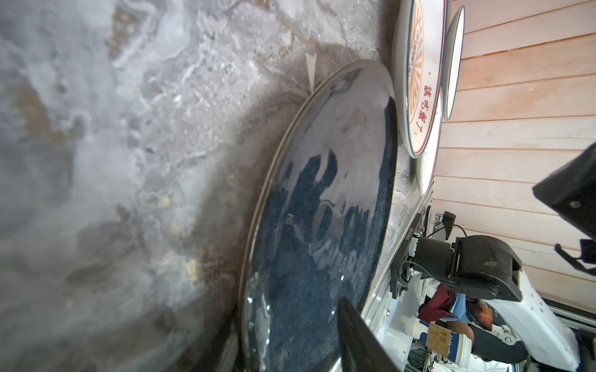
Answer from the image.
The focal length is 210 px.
**I need to know which is nearer the camera, point column 317, row 305 or point column 199, row 208.
A: point column 199, row 208
B: point column 317, row 305**
A: point column 199, row 208

**depth of point column 205, row 208
A: 10.3 inches
B: 3.0 inches
C: 19.0 inches
D: 5.5 inches**
B: 3.0 inches

**What distance is point column 231, row 261 from the camera at?
A: 5.0 inches
B: 10.1 inches
C: 7.1 inches
D: 3.5 inches**
D: 3.5 inches

**Is point column 58, row 274 out past 5 inches from the camera?
A: No
B: Yes**
A: No

